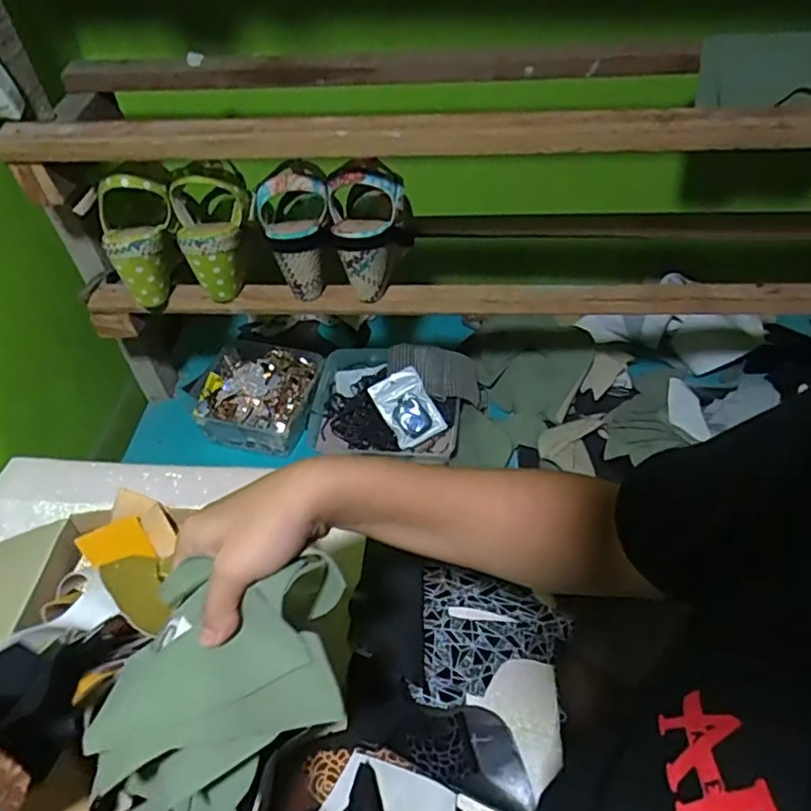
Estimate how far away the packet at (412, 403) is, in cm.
82.6
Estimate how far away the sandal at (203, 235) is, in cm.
68.4
